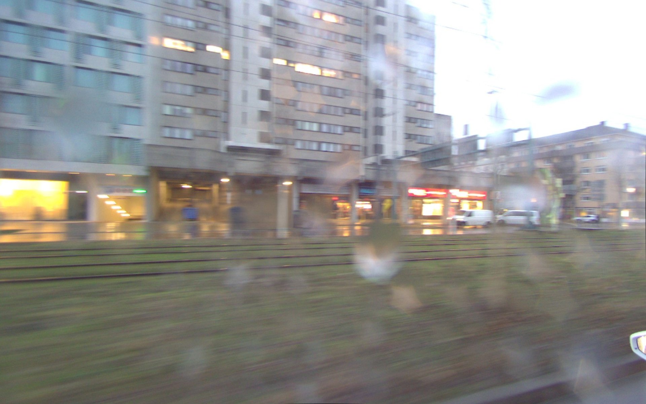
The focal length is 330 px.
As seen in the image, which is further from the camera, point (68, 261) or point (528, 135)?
point (528, 135)

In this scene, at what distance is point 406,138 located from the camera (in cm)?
5672

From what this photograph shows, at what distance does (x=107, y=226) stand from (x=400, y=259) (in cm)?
3262

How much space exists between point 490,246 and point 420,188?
31.7 m

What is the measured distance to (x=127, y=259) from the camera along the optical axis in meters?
7.58

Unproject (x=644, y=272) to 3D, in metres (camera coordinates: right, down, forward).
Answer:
(7.12, 1.46, 7.38)

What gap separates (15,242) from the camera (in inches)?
432

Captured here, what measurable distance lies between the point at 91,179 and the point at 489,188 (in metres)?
35.9

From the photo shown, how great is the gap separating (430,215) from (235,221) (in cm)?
3308

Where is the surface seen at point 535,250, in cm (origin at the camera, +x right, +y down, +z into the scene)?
(690, 147, 1090)

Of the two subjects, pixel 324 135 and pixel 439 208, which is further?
pixel 324 135

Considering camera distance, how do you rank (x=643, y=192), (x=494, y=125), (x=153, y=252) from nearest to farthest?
(x=494, y=125), (x=153, y=252), (x=643, y=192)

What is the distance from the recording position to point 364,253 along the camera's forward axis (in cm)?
924

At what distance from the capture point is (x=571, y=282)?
248 inches

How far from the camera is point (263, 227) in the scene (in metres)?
27.7

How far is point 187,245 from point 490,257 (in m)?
8.59

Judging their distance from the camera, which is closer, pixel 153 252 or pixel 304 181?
pixel 153 252

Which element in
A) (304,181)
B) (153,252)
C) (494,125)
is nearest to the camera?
(494,125)

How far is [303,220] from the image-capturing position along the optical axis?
30036 millimetres

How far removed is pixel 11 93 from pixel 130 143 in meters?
20.0

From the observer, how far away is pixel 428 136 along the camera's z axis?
5942 cm

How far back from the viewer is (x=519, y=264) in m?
8.26

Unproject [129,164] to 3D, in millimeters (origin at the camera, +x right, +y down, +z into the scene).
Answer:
(-17920, -3509, 30341)
